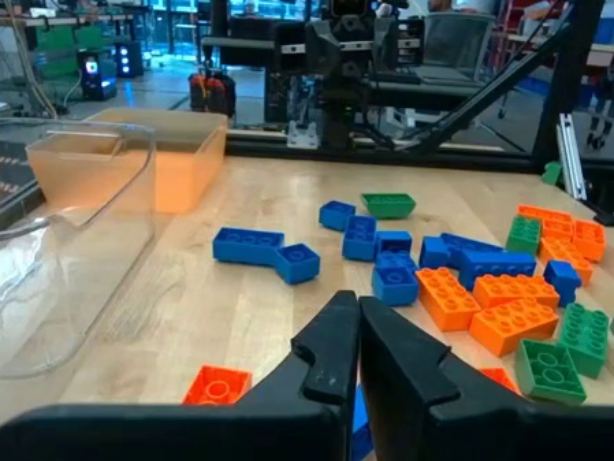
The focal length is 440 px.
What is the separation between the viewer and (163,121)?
2.375ft

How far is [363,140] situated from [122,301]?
530 mm

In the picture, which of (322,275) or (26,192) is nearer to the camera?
(322,275)

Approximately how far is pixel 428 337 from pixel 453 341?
28.5cm

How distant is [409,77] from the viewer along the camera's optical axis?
4.107 feet

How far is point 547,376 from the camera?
283 millimetres

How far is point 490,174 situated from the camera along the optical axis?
74.4 cm

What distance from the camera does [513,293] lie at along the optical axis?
1.220 ft

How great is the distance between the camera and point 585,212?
61.5cm

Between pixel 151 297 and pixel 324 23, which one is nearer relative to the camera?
pixel 151 297

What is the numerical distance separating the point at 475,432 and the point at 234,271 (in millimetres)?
376

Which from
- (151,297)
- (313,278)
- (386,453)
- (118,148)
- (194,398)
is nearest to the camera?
(386,453)

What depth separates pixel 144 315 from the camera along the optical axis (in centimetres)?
34.6

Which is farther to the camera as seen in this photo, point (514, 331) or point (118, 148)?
point (118, 148)

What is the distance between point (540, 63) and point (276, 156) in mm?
454

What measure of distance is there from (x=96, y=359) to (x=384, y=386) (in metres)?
0.272

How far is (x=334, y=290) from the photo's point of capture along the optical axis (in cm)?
39.5

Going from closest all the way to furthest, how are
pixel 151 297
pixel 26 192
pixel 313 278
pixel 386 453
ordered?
pixel 386 453, pixel 151 297, pixel 313 278, pixel 26 192

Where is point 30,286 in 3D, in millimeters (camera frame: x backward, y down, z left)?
(-370, 47, 228)

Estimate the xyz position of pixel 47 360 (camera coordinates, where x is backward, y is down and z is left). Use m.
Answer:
(-0.296, 0.086, 0.172)

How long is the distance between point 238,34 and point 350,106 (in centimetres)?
66.8

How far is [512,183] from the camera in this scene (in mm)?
706

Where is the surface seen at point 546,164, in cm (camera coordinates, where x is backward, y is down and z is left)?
(-75.2, -11.4, -41.6)
